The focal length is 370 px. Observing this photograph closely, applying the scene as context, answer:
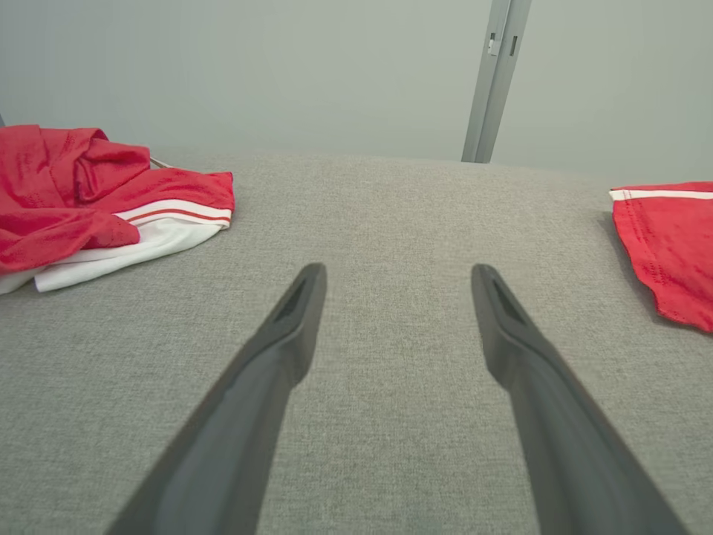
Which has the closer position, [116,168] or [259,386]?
[259,386]

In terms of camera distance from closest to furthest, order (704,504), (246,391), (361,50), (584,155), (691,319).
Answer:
(246,391)
(704,504)
(691,319)
(361,50)
(584,155)

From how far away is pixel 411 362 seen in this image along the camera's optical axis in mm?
212

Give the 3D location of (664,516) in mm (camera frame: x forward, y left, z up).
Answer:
(47, -44, -36)

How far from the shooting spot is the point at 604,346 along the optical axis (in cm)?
22.0

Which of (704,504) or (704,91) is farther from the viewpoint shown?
(704,91)

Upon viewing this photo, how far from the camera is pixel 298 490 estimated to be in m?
0.17

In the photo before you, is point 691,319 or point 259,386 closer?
point 259,386

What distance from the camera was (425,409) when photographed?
19.3cm

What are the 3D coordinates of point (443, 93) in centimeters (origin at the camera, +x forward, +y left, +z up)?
(71.4, -17.8, 35.5)

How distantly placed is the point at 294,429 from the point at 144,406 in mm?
78

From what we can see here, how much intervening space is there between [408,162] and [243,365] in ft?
1.38

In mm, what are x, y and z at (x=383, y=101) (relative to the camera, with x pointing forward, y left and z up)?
(726, -56, 340)

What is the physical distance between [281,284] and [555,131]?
2.533 feet

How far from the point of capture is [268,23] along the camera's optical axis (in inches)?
25.61

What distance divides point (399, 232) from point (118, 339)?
0.687ft

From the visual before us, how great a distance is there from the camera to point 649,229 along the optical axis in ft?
0.92

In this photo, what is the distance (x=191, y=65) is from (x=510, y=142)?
26.63 inches

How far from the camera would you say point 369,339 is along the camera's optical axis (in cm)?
22.3

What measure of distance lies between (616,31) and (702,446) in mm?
787

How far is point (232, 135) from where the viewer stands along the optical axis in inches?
30.77

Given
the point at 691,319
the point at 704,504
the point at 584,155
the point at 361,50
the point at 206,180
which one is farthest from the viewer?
the point at 584,155

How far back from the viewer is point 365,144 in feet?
2.57
